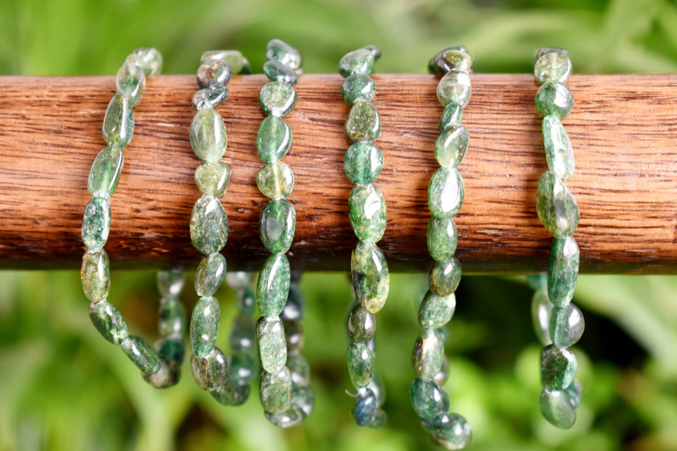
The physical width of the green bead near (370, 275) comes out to 0.7cm.
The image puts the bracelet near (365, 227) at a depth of 13.8cm.
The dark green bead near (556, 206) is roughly 0.8cm across.
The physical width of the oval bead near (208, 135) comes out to 0.7cm.
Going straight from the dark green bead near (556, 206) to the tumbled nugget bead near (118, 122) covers 8.8cm.
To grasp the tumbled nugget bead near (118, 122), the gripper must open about 0.6cm.
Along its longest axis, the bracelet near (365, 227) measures 7.5cm.
